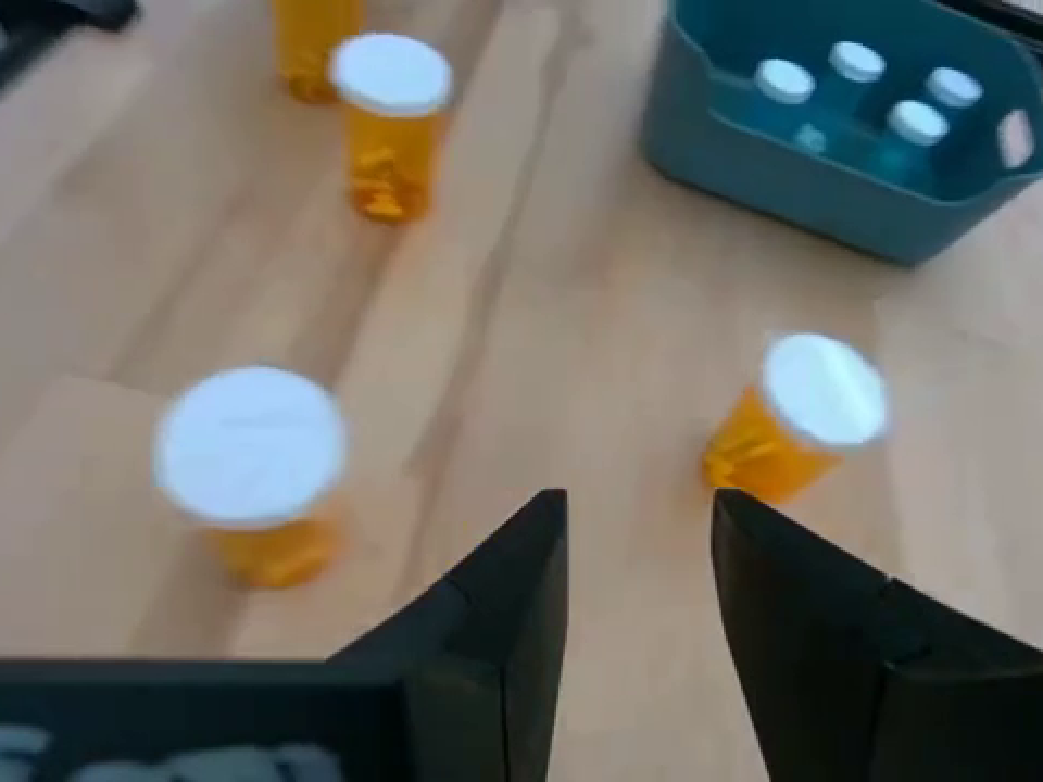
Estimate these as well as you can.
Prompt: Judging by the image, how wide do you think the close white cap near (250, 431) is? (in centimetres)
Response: around 4.5 cm

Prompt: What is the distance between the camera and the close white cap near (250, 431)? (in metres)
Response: around 0.180 m

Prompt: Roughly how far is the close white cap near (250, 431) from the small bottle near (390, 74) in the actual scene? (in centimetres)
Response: around 16.1 cm

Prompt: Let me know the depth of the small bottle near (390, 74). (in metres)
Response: around 0.270 m

